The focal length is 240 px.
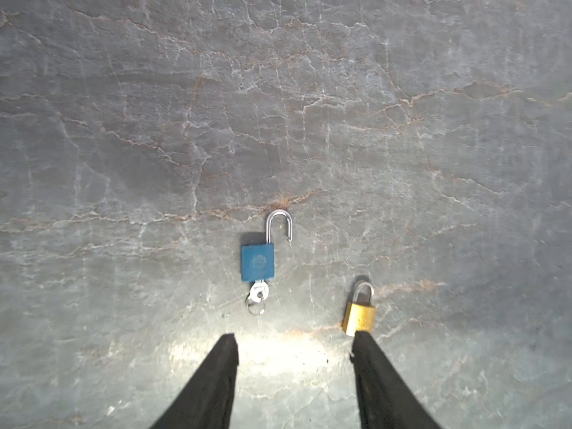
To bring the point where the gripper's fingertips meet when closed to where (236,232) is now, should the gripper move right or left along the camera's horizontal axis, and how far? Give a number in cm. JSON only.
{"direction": "left", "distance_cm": 3.8}

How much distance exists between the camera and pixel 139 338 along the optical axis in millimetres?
169

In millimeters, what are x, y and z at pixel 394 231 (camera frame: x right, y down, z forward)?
(100, 14, 220)

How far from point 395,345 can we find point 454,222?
12.7 cm

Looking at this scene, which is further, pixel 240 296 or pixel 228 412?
pixel 240 296

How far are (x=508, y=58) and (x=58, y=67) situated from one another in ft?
1.302

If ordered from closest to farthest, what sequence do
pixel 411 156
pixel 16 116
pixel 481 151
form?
pixel 16 116 < pixel 411 156 < pixel 481 151

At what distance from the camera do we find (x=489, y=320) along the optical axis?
0.257 metres

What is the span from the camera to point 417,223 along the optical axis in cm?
22.6

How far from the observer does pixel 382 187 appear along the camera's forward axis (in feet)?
0.705

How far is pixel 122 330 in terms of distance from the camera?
166mm

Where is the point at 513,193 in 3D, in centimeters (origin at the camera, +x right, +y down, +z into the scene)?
(25.1, -2.1, 25.9)

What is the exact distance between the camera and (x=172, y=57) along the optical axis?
0.166m

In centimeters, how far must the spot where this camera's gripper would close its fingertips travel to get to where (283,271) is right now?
10.0

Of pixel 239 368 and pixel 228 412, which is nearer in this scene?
pixel 228 412

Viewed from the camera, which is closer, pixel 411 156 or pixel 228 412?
pixel 228 412

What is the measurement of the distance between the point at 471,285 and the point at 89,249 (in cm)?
33.7

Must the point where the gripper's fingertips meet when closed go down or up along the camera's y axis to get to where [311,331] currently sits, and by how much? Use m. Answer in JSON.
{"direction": "down", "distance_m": 0.042}

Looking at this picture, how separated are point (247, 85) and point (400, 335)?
24.5 centimetres

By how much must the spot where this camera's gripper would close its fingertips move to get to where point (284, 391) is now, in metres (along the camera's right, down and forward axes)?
(-0.002, 0.086, 0.104)

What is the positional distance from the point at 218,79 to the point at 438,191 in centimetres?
21.7

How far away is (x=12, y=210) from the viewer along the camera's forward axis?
14.8cm

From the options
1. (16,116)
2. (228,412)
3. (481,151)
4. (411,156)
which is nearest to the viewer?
(228,412)

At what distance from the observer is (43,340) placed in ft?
0.509

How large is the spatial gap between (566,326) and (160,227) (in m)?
0.471

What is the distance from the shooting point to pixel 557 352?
291 millimetres

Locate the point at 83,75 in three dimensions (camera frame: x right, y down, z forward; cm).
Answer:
(-12.8, -8.2, 15.4)
